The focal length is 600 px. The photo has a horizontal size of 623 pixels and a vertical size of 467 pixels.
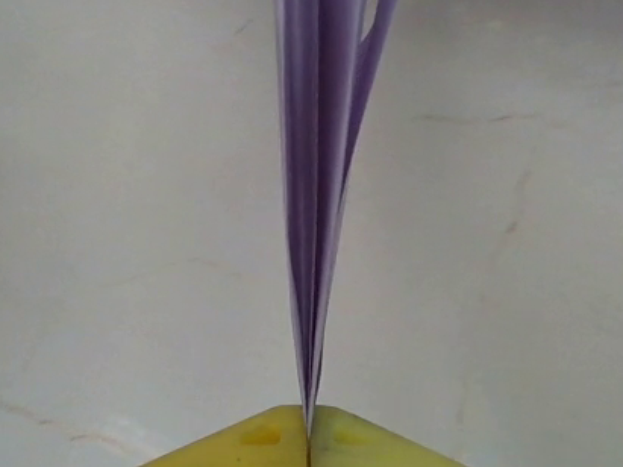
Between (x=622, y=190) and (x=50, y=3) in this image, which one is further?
(x=50, y=3)

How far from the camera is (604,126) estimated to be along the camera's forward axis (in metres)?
0.18

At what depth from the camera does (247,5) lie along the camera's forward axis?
21.4 centimetres

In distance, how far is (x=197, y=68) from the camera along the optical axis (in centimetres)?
21.5

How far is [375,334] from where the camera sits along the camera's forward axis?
18.3 centimetres

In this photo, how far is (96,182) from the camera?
0.22 metres

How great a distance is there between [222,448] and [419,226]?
0.12 metres

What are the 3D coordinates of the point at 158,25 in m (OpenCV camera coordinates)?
(-0.058, -0.079, 0.223)

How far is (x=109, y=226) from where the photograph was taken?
212mm

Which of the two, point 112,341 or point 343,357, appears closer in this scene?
point 343,357

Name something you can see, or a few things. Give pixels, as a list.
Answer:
- paper plane (326, 150)

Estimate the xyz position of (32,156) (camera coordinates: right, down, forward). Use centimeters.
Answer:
(-10.8, -3.0, 22.6)

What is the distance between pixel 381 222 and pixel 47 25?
0.522 ft

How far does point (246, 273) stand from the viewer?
19.7cm

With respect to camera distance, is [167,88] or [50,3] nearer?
[167,88]

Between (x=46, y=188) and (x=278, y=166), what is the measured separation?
0.300ft

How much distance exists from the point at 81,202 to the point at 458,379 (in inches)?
5.71

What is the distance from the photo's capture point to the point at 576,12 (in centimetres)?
18.5
